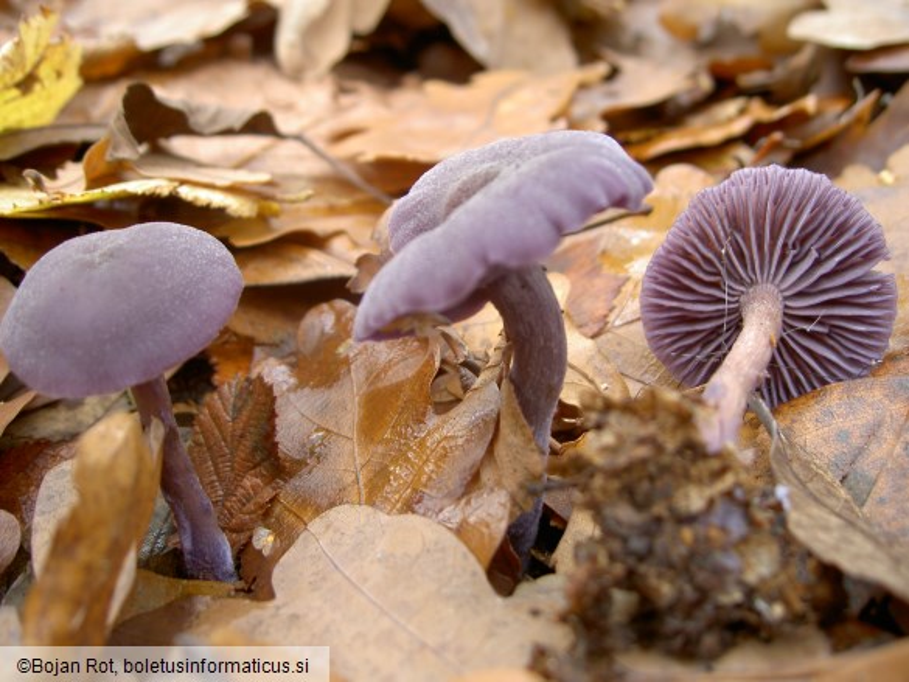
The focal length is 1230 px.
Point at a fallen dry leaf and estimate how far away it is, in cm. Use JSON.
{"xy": [456, 117], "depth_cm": 29.1}
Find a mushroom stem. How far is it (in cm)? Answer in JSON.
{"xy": [533, 365], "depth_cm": 17.5}
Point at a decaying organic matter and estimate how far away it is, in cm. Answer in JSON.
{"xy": [678, 546], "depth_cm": 14.7}
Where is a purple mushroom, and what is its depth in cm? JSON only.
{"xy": [501, 249], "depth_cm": 14.6}
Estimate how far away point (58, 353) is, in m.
0.159
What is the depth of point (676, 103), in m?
0.310
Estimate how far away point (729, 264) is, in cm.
19.9
